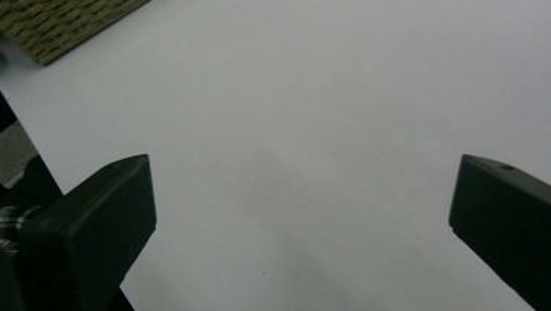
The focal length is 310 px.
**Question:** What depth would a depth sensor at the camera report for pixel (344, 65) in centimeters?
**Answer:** 26

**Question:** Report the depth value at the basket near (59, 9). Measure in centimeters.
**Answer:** 33

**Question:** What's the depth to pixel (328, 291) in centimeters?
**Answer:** 17

